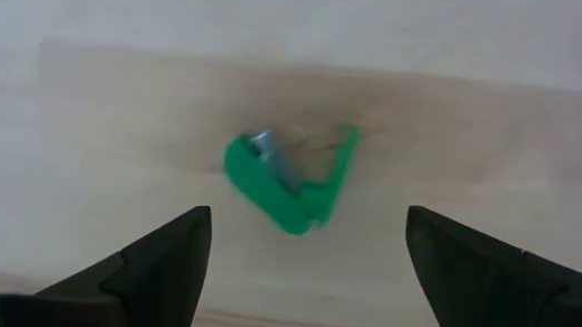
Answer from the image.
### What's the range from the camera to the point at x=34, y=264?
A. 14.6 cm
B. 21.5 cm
A

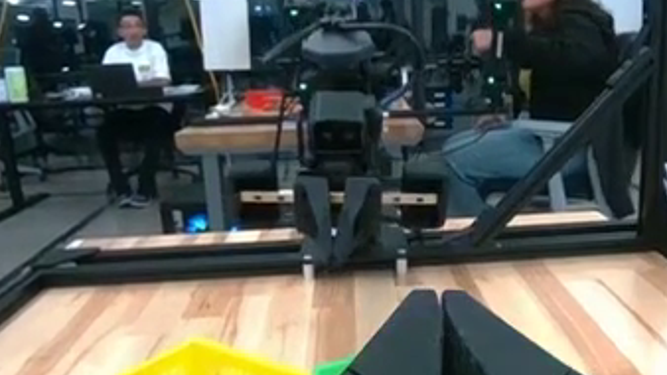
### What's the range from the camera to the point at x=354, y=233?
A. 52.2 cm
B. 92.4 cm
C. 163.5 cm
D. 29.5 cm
A

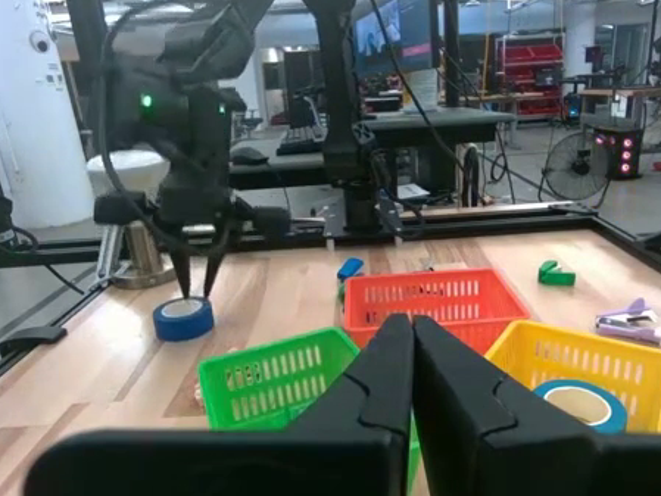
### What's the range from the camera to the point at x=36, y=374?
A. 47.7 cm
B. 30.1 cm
A

